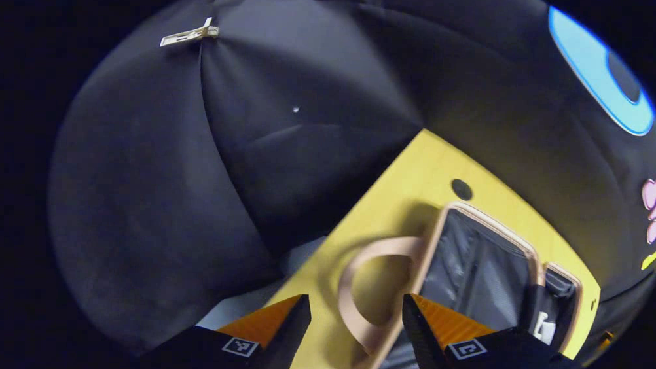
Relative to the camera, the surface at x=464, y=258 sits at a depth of 21.1 cm.
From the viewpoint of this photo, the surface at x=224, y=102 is 30.6 cm away.
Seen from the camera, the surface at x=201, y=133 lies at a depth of 30.3 cm.
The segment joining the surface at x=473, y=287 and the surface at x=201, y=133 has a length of 47.9 cm.
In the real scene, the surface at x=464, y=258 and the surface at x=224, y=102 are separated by 45.1 cm, point to point.
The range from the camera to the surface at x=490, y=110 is 29.7 cm.
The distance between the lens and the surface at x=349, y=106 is 42.0 cm.
